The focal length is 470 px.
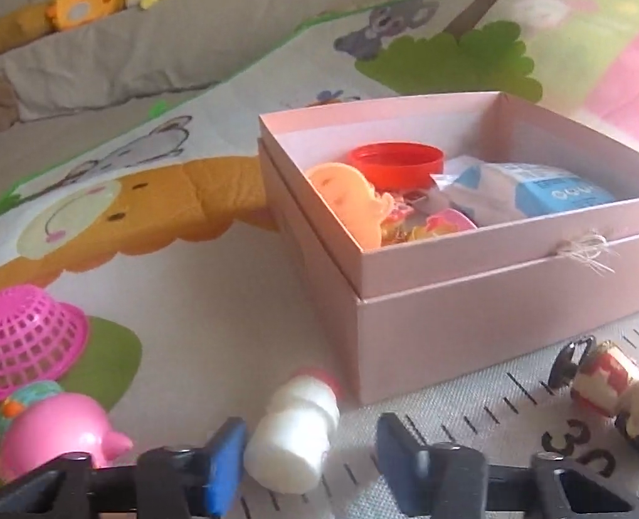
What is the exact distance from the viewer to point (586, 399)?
0.502 feet

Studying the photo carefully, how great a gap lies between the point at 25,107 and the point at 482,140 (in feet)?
4.99

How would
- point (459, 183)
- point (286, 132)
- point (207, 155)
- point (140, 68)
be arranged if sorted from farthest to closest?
point (140, 68) → point (207, 155) → point (286, 132) → point (459, 183)

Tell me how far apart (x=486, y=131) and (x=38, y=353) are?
1.121 ft

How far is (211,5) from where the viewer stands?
1062 mm

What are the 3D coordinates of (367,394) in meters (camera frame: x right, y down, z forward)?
(0.019, 0.051, 0.174)

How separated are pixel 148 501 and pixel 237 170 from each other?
357 millimetres

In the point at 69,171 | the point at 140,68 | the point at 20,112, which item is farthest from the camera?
the point at 20,112

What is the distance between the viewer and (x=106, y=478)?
0.08 m

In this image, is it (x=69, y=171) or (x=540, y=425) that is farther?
(x=69, y=171)

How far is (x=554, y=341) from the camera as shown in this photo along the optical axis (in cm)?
19.2

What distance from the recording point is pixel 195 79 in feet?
3.82

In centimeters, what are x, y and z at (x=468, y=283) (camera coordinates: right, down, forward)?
(5.2, 0.7, 15.8)

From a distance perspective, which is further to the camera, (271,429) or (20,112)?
(20,112)

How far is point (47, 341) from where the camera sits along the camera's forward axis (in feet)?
0.67

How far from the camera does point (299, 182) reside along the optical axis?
0.21 metres

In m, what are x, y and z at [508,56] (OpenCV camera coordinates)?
(0.199, -0.222, 0.440)

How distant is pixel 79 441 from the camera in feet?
0.44

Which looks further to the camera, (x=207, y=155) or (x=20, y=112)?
(x=20, y=112)

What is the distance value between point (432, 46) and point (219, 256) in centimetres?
41.0

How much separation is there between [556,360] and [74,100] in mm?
1491

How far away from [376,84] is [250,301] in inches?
16.44

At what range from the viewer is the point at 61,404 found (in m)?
0.14
